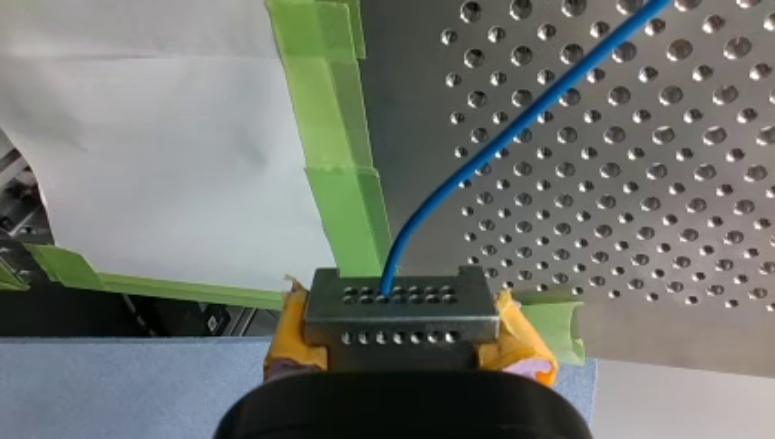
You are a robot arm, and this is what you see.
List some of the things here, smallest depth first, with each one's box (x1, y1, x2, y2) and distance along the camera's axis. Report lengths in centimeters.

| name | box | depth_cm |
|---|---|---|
| green tape | [267, 0, 355, 60] | 25.2 |
| perforated metal panel | [362, 0, 775, 373] | 26.9 |
| green tape | [283, 57, 373, 168] | 28.3 |
| green tape | [307, 168, 391, 276] | 32.9 |
| green tape | [521, 302, 585, 366] | 33.7 |
| white paper sheet | [0, 0, 334, 289] | 34.1 |
| green tape | [99, 273, 283, 309] | 43.7 |
| green tape | [26, 243, 104, 291] | 49.0 |
| green tape | [0, 260, 29, 291] | 53.7 |

